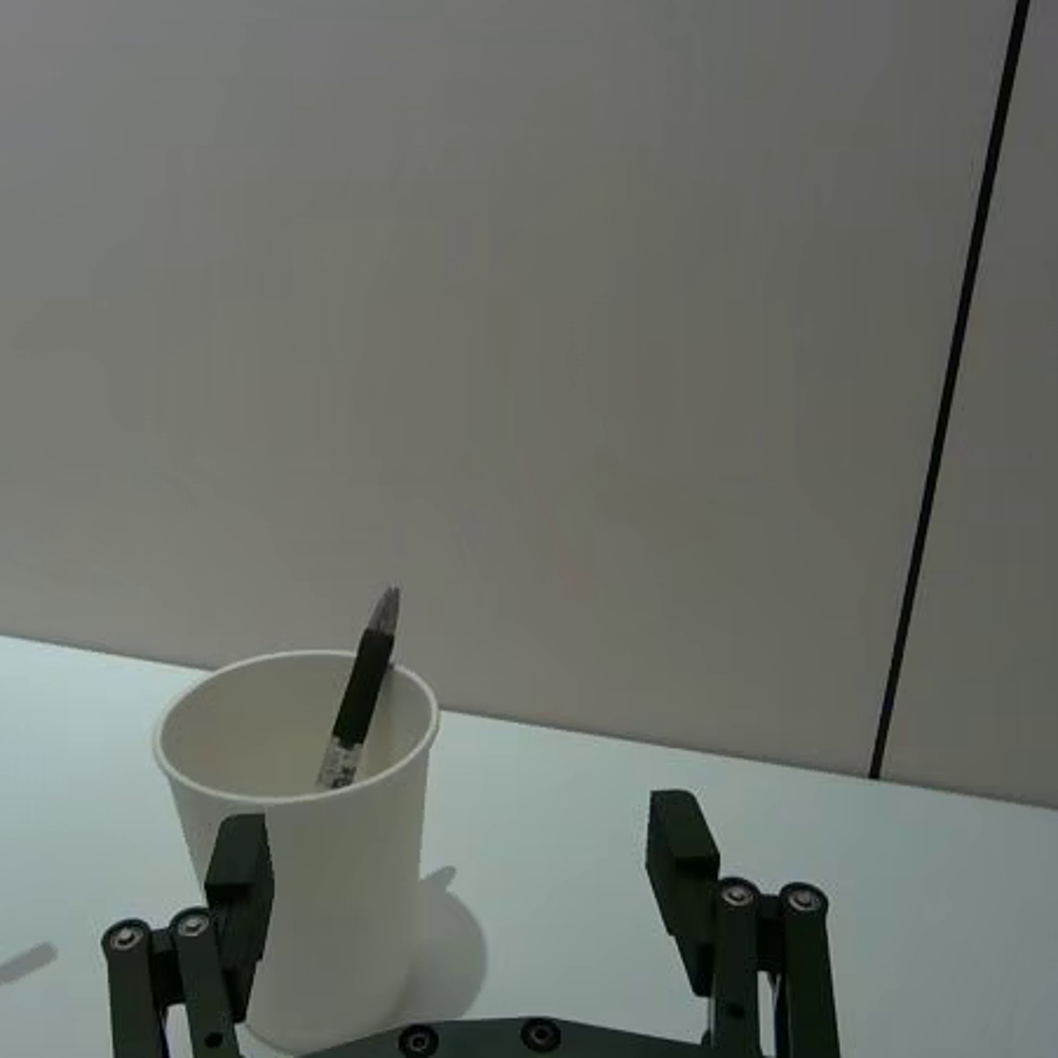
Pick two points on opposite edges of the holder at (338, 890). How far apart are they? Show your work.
Actual size ≈ 12.9 cm
Edge pixels: (268, 656), (395, 1006)
Apparent size = sqrt((395 - 268)^2 + (1006 - 656)^2) = 372 px
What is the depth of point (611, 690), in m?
0.478
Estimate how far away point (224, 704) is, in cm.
32.3
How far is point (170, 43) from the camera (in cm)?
42.5
